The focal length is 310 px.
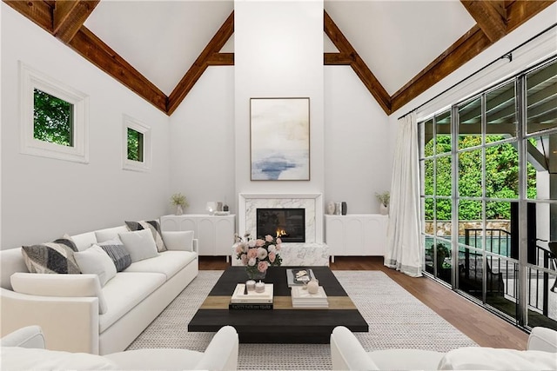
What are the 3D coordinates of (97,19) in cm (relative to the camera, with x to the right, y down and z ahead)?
(-207, -190, 353)

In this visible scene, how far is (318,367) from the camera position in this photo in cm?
213

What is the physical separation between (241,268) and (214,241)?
1955 millimetres

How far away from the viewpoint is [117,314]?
2223 millimetres

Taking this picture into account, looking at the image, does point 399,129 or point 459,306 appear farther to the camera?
point 399,129

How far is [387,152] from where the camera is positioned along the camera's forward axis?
589cm

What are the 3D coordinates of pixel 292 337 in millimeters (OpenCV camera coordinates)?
(98, 1044, 2115)

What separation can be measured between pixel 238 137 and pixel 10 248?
3.53 metres

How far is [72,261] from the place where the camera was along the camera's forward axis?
7.81 ft

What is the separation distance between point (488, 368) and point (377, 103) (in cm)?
573

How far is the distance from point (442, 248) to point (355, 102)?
3.11 m

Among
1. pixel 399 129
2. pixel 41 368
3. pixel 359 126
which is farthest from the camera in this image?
pixel 359 126

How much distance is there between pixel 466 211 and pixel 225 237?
3.63 meters

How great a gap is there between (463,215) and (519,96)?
1478mm

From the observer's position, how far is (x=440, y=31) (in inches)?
147

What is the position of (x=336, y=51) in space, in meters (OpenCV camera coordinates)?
(1.12, -2.59, 5.97)

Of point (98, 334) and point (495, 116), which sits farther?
point (495, 116)

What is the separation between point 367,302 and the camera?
3.38 metres

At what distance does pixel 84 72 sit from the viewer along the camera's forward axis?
138 inches

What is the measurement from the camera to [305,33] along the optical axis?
5367 mm

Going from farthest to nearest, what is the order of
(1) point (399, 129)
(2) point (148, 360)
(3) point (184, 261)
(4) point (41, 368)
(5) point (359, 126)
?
(5) point (359, 126), (1) point (399, 129), (3) point (184, 261), (2) point (148, 360), (4) point (41, 368)

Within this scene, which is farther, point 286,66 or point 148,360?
point 286,66

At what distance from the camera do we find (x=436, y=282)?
416cm
